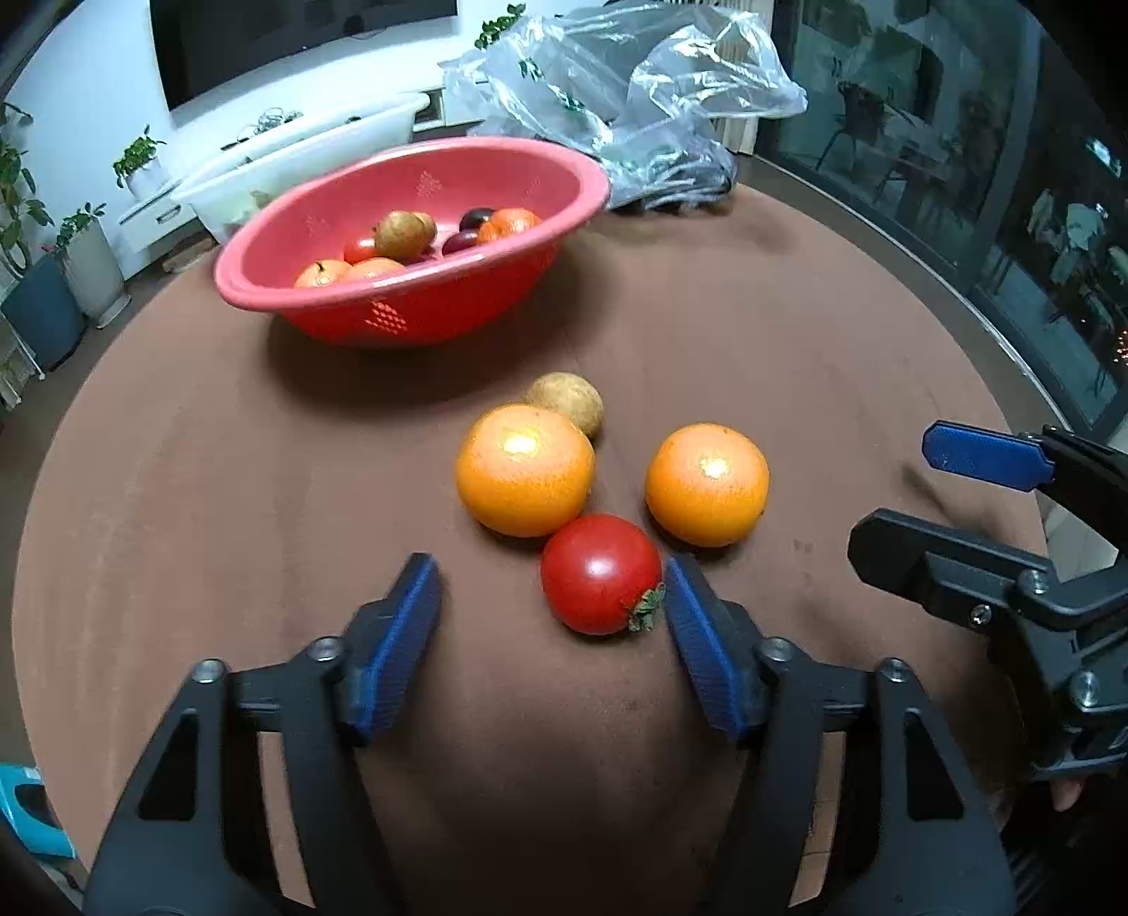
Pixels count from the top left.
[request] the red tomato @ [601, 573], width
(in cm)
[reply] I'd put it at 2.8cm.
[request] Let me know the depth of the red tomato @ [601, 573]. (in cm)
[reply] 10.0cm, roughly.
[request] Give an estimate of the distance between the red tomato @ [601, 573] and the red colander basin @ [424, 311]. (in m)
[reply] Somewhere around 0.112m.
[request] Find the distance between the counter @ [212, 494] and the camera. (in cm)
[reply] Roughly 14.2cm.
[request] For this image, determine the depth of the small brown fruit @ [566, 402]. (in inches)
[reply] That's 5.4in.
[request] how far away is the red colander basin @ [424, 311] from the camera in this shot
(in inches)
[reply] Depth: 5.9in.
